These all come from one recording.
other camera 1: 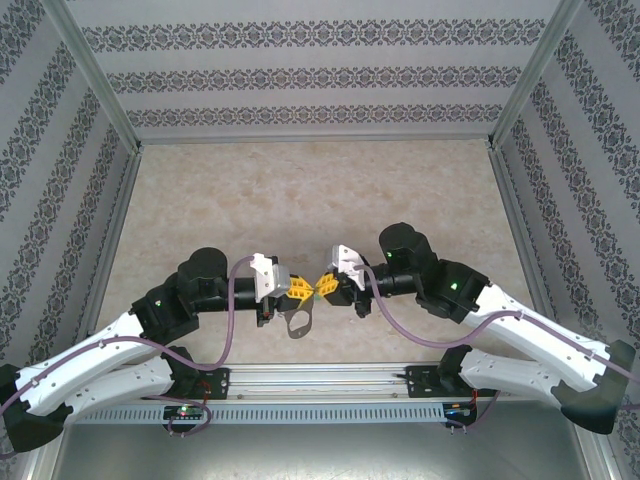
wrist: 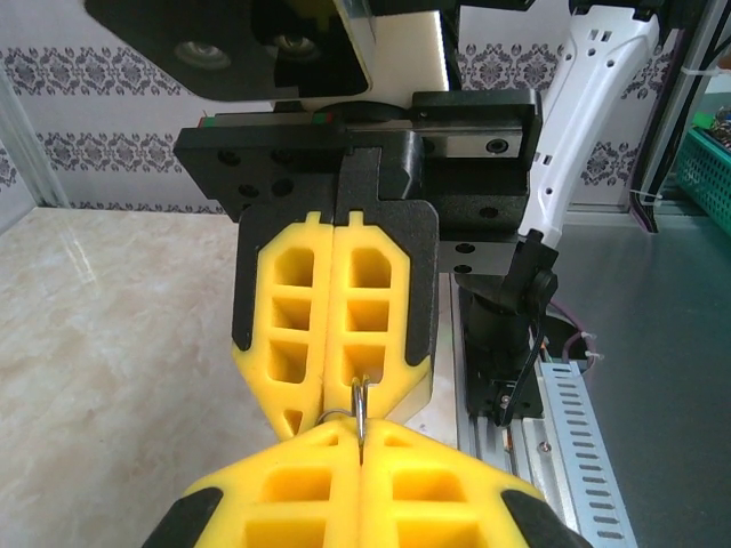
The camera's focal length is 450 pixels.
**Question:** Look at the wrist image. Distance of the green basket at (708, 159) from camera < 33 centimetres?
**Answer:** No

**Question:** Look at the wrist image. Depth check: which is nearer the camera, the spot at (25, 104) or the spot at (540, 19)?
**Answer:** The spot at (540, 19)

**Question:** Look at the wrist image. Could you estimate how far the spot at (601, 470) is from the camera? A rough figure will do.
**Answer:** Roughly 38 centimetres

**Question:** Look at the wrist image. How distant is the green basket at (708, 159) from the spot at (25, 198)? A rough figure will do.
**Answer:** Roughly 112 centimetres

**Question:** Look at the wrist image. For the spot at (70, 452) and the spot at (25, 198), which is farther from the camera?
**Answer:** The spot at (25, 198)

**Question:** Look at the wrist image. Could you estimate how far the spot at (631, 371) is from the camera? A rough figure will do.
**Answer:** Roughly 46 centimetres

